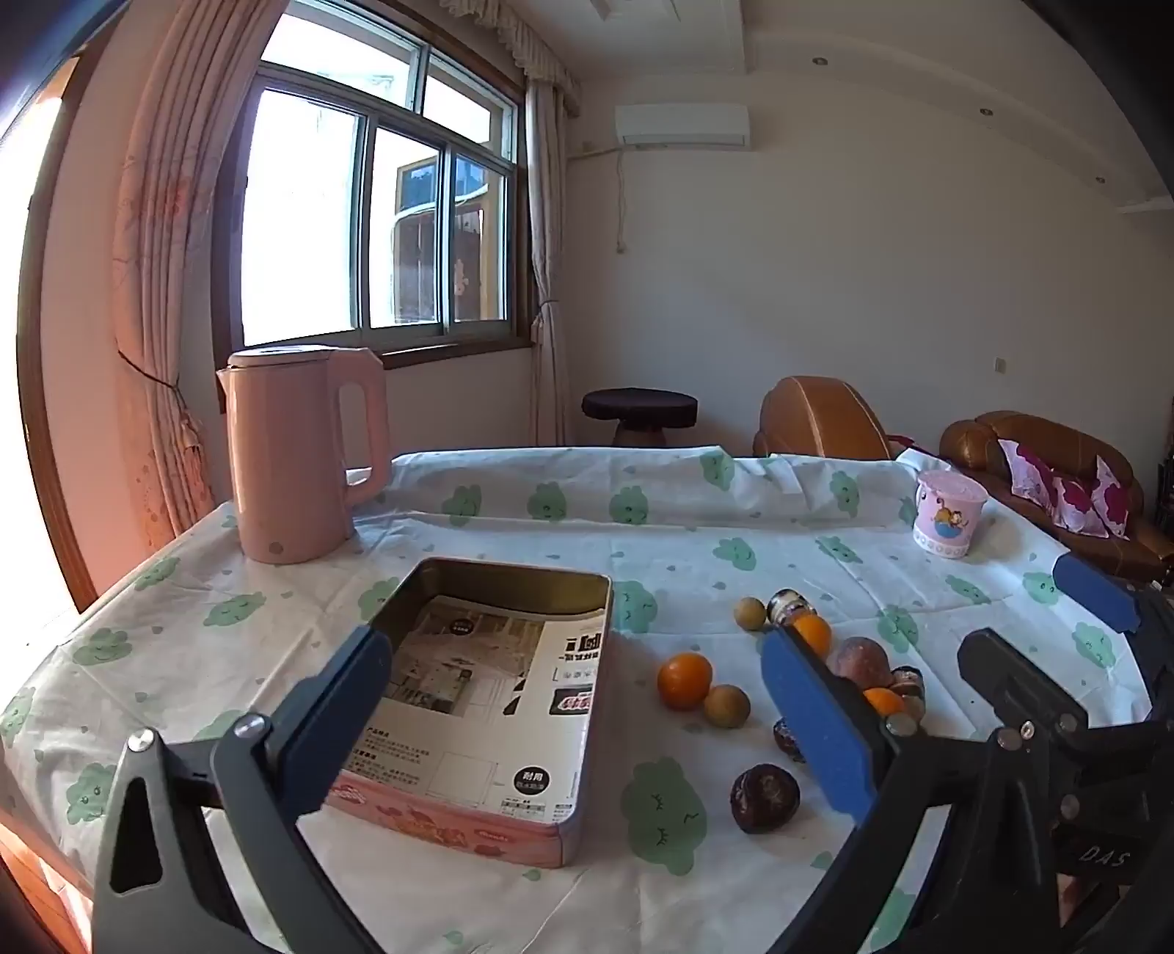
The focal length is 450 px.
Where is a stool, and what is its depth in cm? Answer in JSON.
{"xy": [640, 415], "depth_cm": 213.4}
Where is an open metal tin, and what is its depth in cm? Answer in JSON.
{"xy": [507, 690], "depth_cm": 26.9}
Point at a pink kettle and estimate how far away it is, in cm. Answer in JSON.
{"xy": [301, 456], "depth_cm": 38.9}
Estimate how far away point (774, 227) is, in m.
2.016
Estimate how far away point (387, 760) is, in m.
0.208
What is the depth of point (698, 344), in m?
2.428
